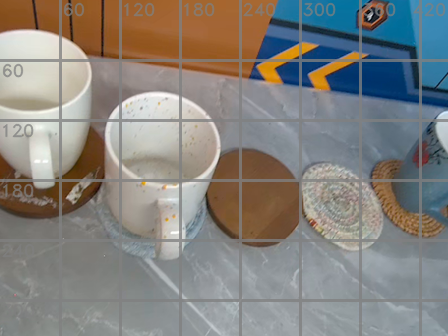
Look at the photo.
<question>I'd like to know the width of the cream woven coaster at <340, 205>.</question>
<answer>Looks like 10.9 centimeters.</answer>
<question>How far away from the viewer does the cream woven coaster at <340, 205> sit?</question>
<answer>Roughly 44.3 centimeters.</answer>
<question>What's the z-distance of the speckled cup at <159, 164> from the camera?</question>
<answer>Maybe 39.1 centimeters.</answer>
